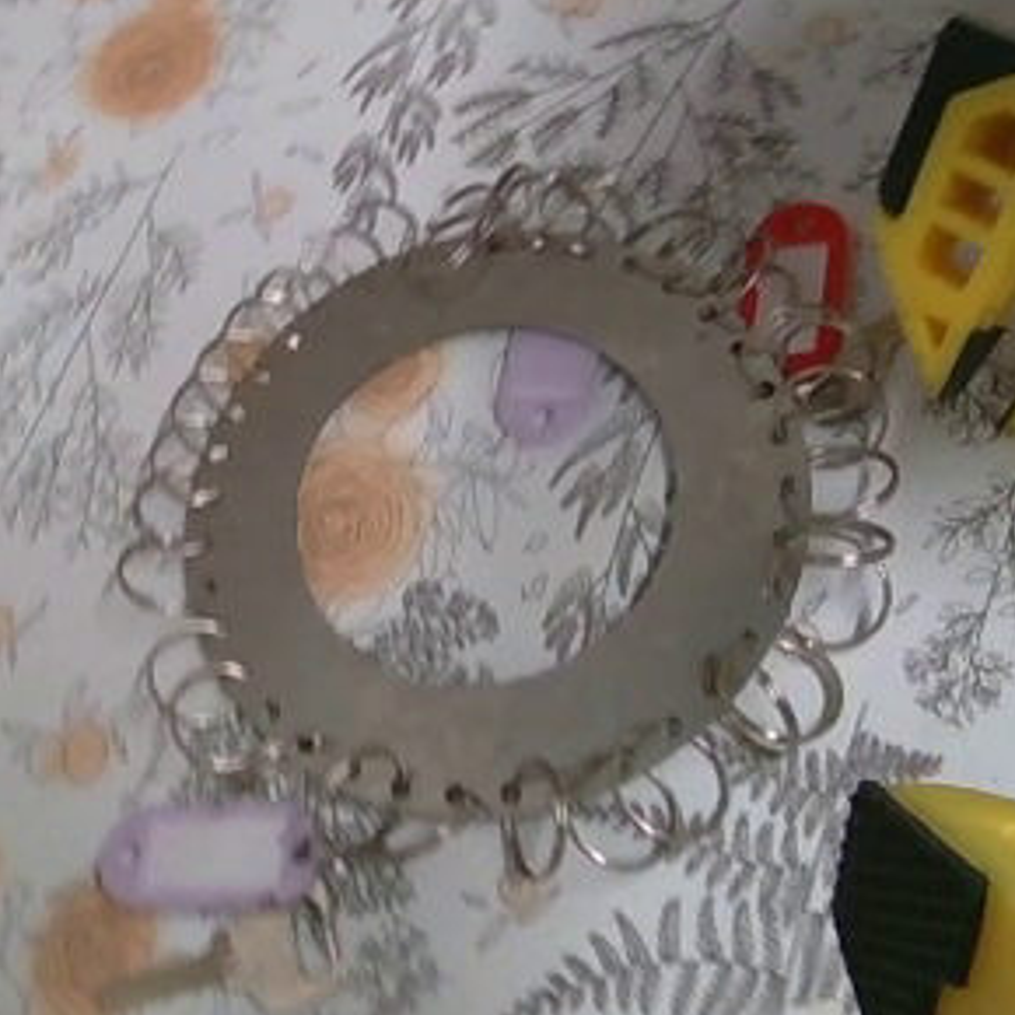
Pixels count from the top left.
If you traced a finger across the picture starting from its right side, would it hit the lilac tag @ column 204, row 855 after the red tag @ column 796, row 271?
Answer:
yes
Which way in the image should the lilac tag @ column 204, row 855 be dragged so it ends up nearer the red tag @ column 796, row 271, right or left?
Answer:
right
